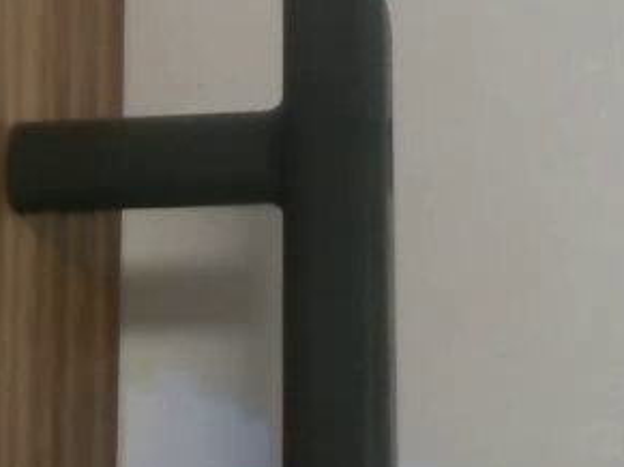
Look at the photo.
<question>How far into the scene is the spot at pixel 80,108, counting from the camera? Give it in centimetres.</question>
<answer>About 24.1 cm.</answer>
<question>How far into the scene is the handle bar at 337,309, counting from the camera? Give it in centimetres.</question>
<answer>About 17.5 cm.</answer>
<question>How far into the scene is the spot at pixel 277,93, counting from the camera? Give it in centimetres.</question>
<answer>About 26.5 cm.</answer>
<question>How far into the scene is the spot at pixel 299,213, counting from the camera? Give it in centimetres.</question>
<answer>About 18.2 cm.</answer>
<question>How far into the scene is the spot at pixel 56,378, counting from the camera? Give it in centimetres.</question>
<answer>About 22.4 cm.</answer>
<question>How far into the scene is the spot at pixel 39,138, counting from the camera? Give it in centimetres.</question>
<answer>About 20.2 cm.</answer>
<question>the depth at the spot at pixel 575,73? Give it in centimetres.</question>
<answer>About 25.6 cm.</answer>
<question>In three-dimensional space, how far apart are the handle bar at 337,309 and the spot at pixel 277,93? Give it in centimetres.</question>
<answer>About 9.9 cm.</answer>
